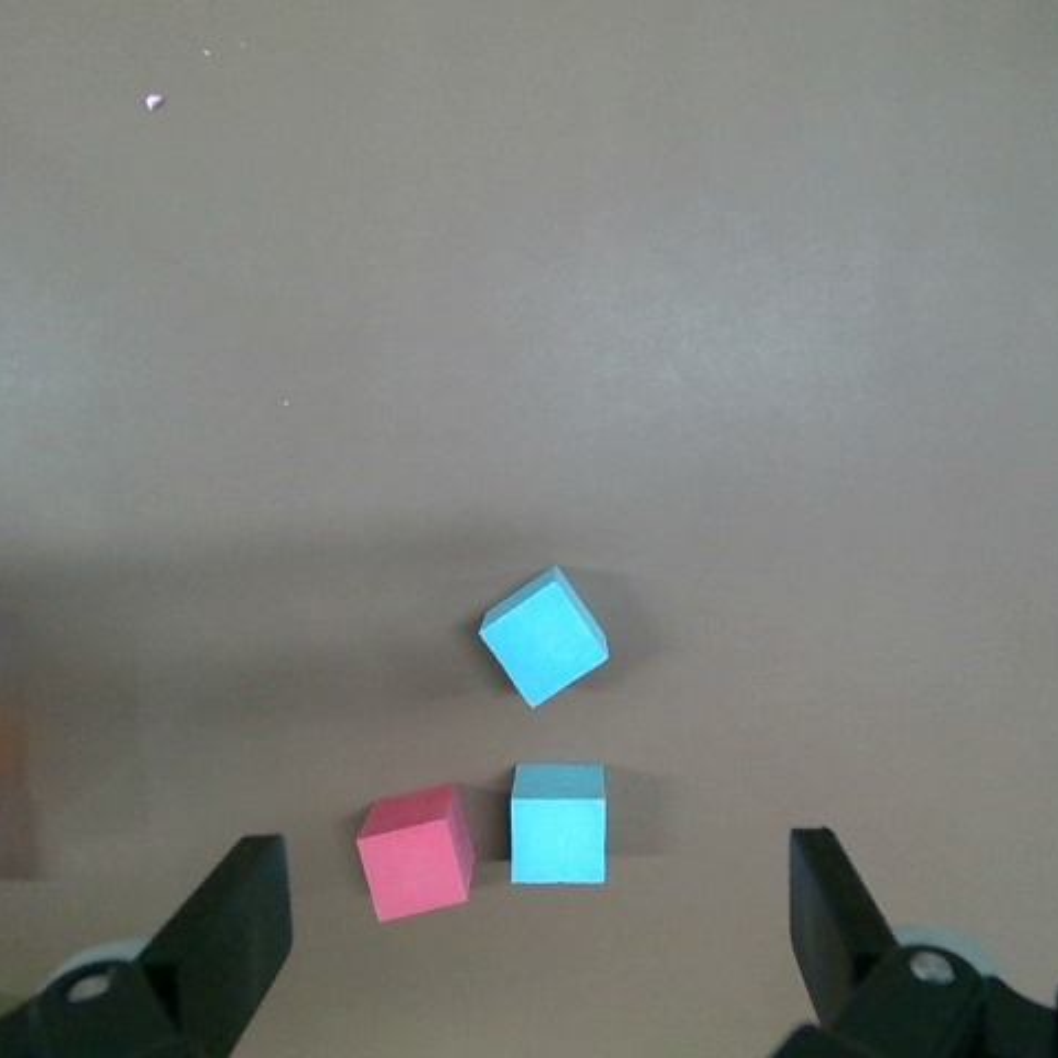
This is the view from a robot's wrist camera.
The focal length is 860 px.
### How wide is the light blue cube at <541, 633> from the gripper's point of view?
~64 mm.

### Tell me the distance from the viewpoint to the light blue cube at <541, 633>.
~534 mm.

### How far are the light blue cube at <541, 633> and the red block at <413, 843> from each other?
~162 mm.

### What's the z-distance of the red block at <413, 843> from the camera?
~549 mm.

